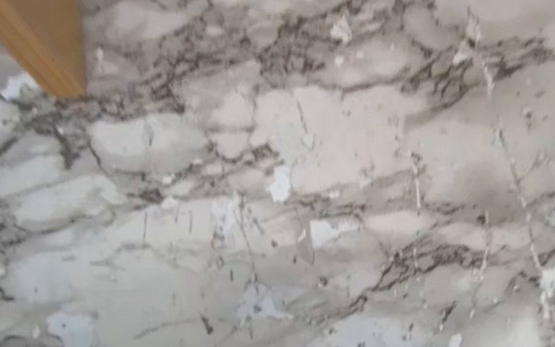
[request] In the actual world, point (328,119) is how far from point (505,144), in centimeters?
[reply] 7.0 cm
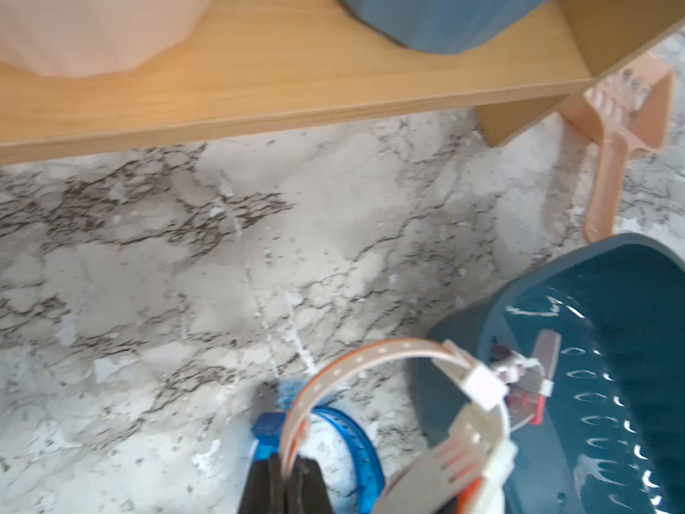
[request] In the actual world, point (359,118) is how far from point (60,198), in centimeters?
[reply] 14.4 cm
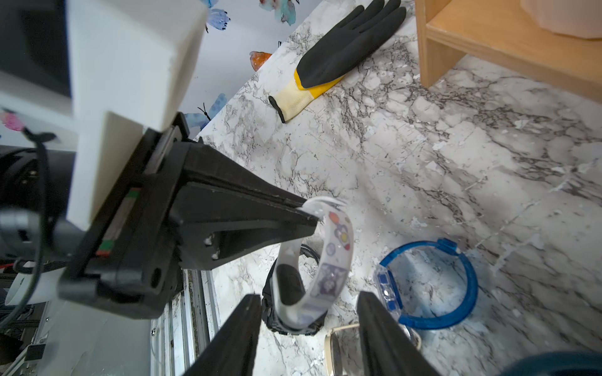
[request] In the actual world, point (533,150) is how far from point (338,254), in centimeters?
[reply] 21.7 cm
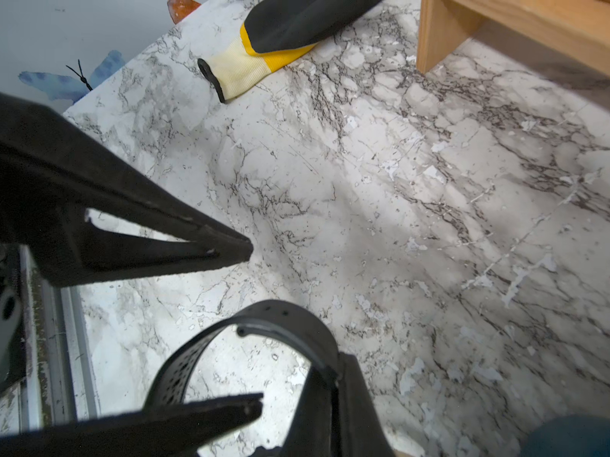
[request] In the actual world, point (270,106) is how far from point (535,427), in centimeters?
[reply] 31.9 cm
